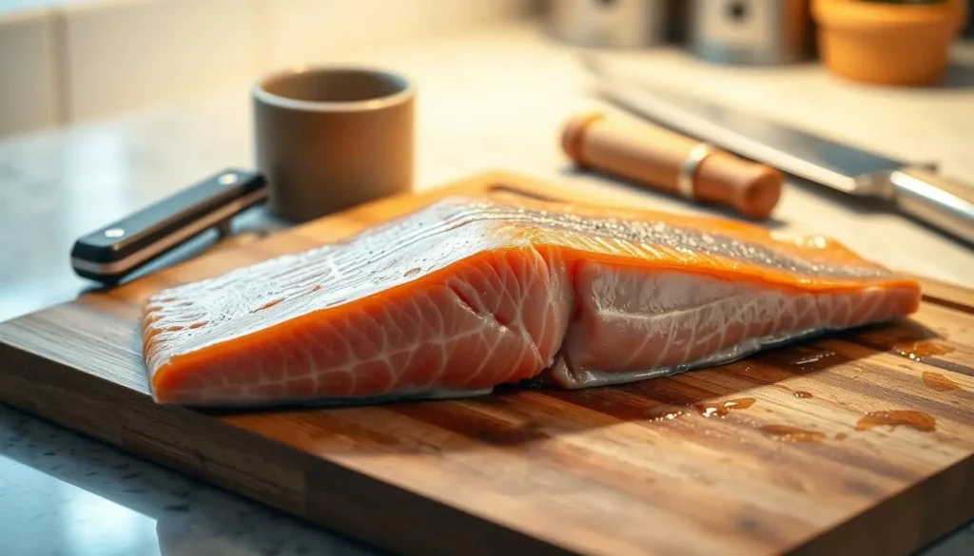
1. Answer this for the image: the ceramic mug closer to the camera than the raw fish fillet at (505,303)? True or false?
false
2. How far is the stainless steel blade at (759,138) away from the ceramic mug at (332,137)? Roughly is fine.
Straight-line distance, the stainless steel blade at (759,138) to the ceramic mug at (332,137): 27cm.
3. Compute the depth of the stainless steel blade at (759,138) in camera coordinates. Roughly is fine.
The camera is separated from the stainless steel blade at (759,138) by 118cm.
